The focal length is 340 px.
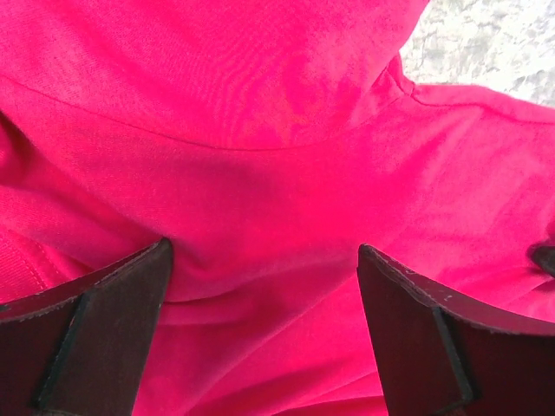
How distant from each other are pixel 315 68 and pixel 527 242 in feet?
0.721

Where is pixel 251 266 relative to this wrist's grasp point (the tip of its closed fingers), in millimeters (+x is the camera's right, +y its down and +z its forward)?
(-5, 9, 10)

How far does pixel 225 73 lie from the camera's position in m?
0.143

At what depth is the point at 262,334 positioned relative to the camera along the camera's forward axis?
16.6cm

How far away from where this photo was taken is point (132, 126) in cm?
13.3

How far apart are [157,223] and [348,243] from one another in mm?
95

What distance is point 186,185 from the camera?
145mm

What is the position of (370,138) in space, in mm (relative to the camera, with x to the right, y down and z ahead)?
(49, -38, 176)

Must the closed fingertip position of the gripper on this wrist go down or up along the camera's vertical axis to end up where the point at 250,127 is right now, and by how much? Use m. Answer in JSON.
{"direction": "up", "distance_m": 0.054}

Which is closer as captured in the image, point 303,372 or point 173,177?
point 173,177

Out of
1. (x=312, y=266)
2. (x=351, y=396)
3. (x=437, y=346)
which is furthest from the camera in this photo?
(x=351, y=396)

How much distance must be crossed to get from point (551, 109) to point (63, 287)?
303mm

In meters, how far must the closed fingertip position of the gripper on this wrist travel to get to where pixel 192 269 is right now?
0.033

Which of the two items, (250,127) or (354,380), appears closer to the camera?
(250,127)

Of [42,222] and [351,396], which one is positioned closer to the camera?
[42,222]

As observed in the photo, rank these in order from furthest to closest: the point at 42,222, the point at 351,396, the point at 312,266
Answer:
the point at 351,396 → the point at 312,266 → the point at 42,222

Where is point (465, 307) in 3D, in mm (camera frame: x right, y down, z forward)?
(45, 23, 79)

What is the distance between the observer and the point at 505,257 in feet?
0.817

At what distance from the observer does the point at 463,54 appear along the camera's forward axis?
0.667ft

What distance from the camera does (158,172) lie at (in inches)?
5.49

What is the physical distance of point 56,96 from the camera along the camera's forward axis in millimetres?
121

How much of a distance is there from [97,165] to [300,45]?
0.099 meters

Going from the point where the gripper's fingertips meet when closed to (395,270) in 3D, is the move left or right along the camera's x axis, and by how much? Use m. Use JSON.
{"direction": "right", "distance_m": 0.044}

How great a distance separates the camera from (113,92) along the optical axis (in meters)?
0.128

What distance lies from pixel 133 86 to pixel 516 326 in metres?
0.140

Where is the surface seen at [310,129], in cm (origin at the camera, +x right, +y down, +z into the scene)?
(1.6, -3.8, 16.1)

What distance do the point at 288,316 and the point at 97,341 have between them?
3.83 inches
